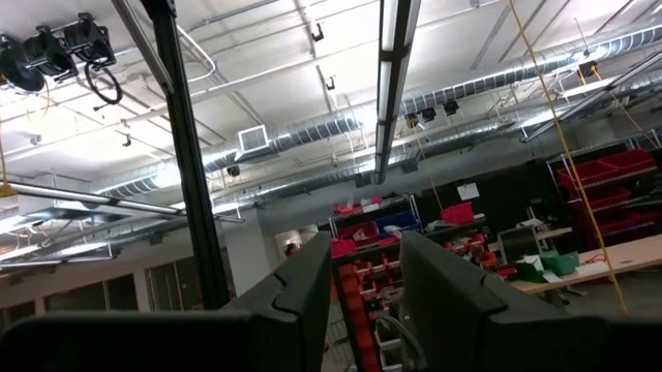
Checking: how far is the point at (393, 181) from my camera right now? Round it. Reply in plain English.
Answer:
515 cm from the camera.
What is the distance between the camera and the point at (49, 71)? Round it. Reply in plain English.
Answer:
Close to 215 cm.
How much distance separates the camera from the point at (68, 192)? Round it. Reply in plain English.
Answer:
Approximately 303 cm.
Estimate the distance between the camera and the point at (98, 276). Round it. Reply in plain English.
Answer:
503 cm.
From this vantage point, how far off is the point at (640, 158)? Round it. Reply in plain English.
Answer:
Its depth is about 376 cm.
